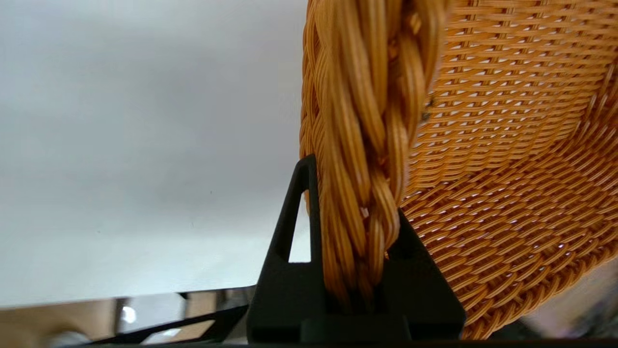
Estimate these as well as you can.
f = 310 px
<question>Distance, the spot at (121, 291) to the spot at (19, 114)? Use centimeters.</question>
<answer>~15.8 cm</answer>
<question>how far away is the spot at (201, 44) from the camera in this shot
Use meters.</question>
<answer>~0.213 m</answer>
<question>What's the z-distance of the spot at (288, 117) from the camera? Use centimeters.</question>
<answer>~26.7 cm</answer>
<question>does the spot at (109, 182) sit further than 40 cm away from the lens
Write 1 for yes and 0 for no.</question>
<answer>0</answer>
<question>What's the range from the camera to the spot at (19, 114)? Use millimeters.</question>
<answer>~187 mm</answer>
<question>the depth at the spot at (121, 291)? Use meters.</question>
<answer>~0.266 m</answer>
